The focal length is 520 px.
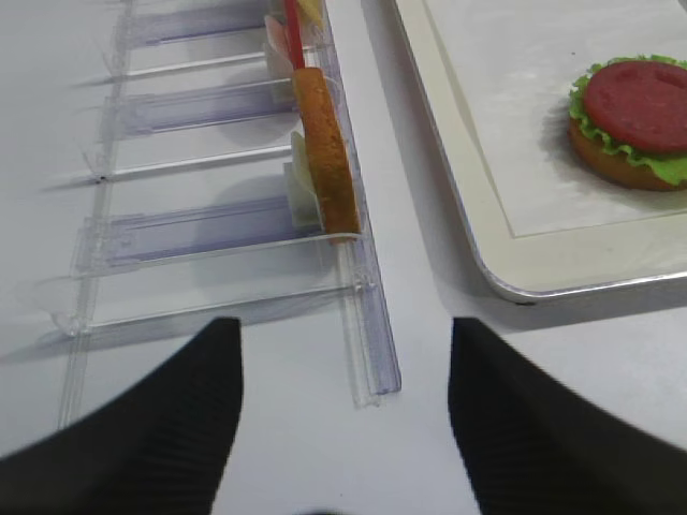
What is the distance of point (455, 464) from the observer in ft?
0.838

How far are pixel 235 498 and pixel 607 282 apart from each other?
0.222 metres

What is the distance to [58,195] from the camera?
0.369 meters

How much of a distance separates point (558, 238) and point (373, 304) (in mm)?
120

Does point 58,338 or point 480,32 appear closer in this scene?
point 58,338

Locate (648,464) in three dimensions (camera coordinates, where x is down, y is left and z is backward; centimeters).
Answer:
(2.7, -3.6, -6.3)

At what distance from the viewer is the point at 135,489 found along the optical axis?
6.2 centimetres

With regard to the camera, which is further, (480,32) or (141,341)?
(480,32)

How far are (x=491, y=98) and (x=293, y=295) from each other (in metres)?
0.210

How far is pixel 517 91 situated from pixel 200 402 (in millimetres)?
364

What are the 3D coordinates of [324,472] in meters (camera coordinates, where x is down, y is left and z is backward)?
(0.117, 0.010, -0.258)

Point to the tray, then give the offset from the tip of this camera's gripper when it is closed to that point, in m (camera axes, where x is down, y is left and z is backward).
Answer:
(503, 268), offset (-0.007, -0.091, -0.184)

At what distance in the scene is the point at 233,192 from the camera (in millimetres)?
360

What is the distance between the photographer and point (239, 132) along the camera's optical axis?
392 millimetres

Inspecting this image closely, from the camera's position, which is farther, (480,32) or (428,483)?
(480,32)

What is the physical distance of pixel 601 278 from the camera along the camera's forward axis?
0.996ft

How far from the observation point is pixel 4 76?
0.449m

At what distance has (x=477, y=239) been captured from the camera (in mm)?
304
